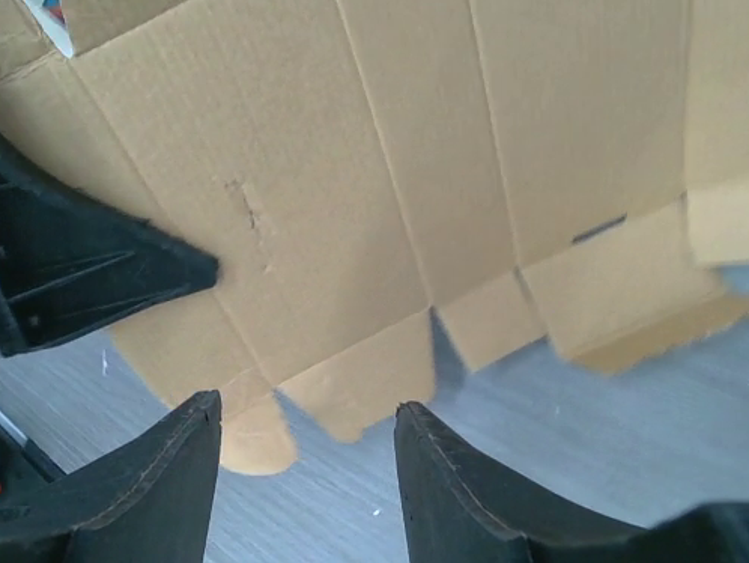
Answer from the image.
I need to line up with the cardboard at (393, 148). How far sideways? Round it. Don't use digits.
right by three centimetres
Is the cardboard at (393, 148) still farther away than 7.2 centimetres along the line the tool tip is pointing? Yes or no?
yes
